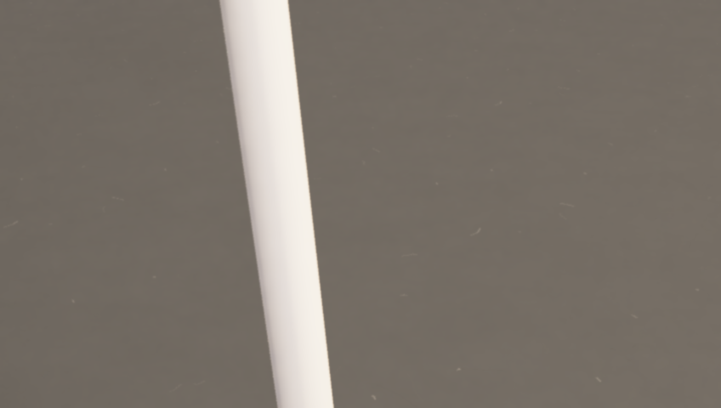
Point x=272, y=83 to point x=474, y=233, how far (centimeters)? About 73.4 cm
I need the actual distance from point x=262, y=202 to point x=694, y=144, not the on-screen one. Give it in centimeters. About 96.8 cm
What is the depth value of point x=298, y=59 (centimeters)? About 154.2 cm
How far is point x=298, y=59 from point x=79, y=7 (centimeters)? About 59.4 cm
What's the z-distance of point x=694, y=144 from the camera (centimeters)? About 113.6 cm
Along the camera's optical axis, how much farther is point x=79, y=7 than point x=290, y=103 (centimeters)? About 175.6 cm
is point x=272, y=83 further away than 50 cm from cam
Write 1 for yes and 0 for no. 0
